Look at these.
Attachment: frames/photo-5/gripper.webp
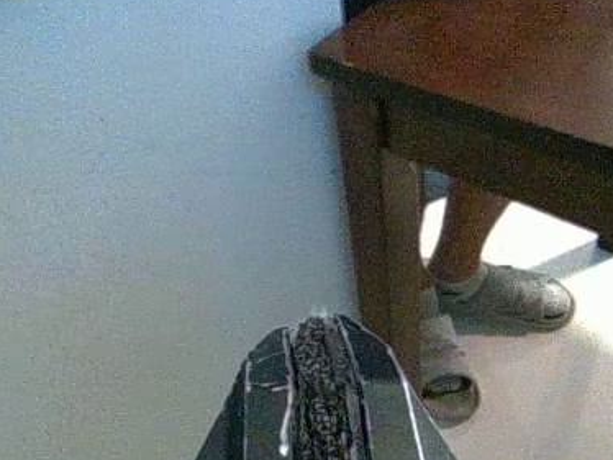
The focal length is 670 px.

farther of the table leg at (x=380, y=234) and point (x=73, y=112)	table leg at (x=380, y=234)
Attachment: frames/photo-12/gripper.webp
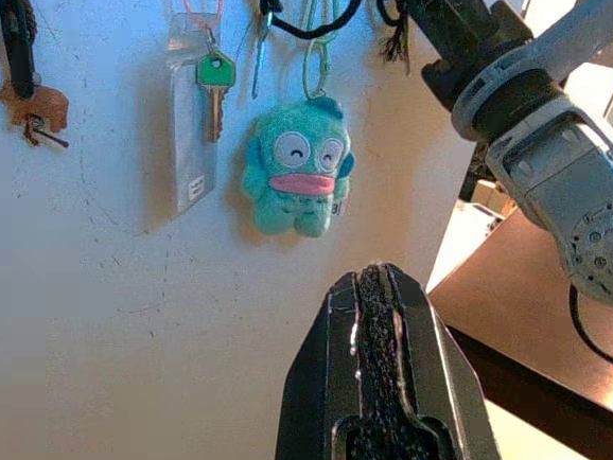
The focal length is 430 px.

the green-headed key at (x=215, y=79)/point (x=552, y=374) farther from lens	point (x=552, y=374)
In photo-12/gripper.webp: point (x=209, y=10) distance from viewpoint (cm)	20
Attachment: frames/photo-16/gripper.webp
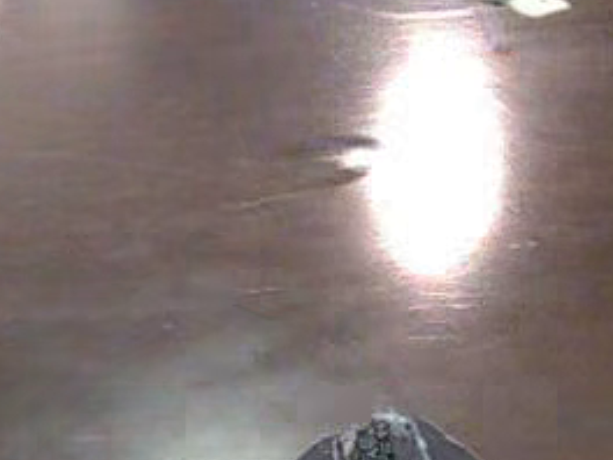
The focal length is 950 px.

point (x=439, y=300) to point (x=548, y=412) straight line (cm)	5
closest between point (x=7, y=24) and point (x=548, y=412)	point (x=548, y=412)
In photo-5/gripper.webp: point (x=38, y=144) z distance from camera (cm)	41
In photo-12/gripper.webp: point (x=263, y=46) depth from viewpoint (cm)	24
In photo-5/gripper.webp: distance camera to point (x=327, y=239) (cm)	56
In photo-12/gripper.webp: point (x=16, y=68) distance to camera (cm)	17
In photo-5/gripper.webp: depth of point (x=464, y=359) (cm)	109
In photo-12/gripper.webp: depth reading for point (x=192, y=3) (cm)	20
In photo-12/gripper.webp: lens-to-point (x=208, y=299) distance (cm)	28
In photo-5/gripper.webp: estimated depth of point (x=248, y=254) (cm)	53
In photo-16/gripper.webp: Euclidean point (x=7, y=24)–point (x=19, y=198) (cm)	15
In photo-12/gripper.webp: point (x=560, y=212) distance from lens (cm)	23
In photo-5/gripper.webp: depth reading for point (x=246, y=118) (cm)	47
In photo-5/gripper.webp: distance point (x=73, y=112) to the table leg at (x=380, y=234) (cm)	26
